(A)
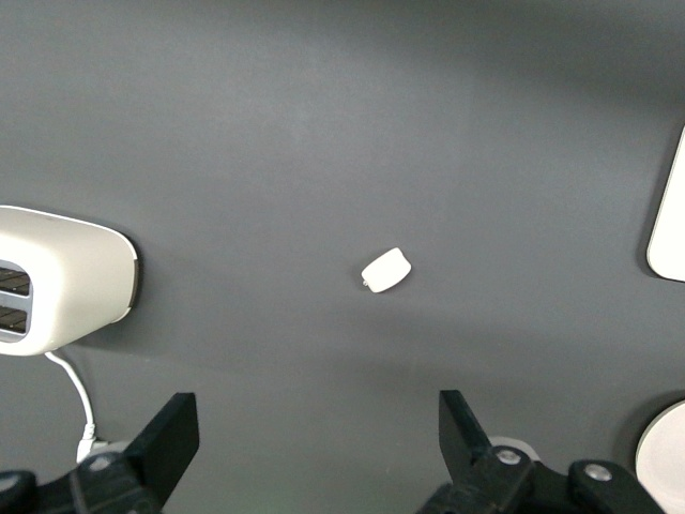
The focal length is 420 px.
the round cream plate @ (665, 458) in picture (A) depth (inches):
23.3
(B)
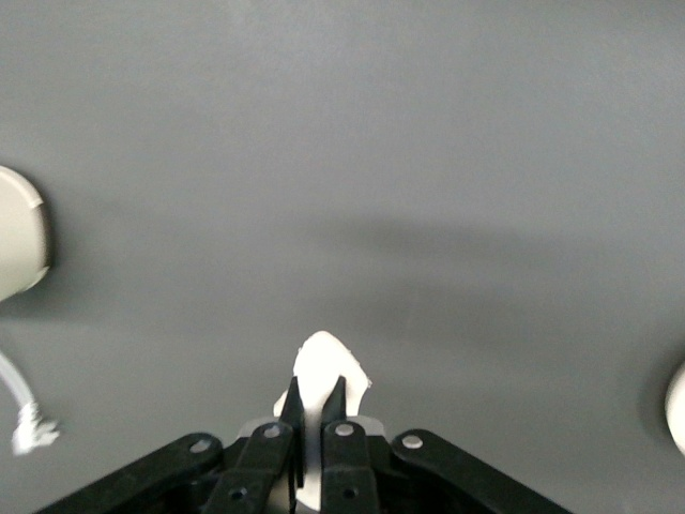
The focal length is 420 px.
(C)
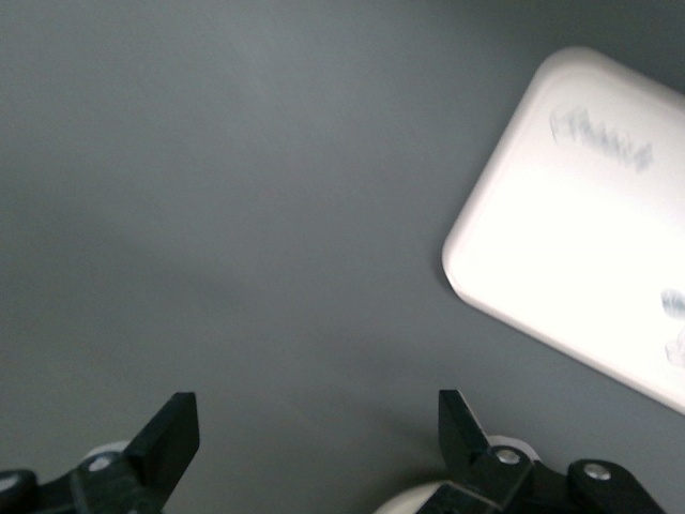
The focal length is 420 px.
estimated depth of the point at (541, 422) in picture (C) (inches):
14.9
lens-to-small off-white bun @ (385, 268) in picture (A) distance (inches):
21.9
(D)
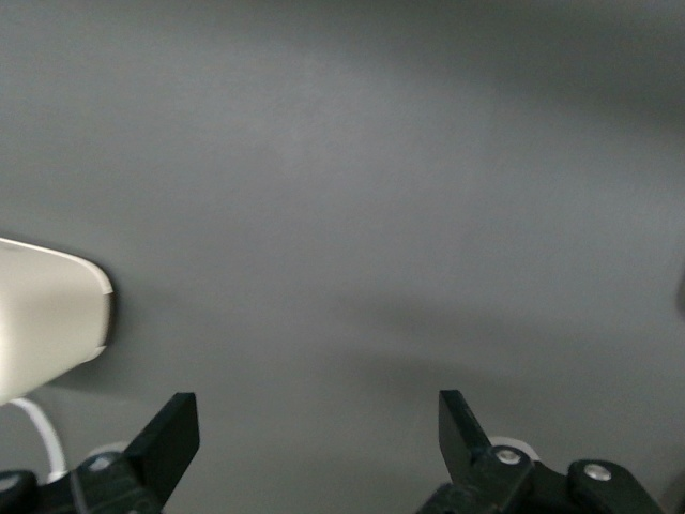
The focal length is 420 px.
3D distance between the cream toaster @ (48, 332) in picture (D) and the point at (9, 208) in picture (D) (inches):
8.2
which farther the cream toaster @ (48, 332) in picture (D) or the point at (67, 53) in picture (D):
point at (67, 53) in picture (D)
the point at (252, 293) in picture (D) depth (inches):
20.1
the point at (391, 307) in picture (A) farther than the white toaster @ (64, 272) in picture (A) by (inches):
5.5
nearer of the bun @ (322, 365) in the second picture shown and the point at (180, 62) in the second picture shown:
bun @ (322, 365) in the second picture shown
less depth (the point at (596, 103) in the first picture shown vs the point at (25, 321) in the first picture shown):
point at (25, 321) in the first picture shown
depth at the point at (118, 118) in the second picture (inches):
16.0
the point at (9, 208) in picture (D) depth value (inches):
20.2
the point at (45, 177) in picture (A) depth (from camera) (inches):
22.4
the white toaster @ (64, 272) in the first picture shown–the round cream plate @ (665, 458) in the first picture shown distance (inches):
32.2
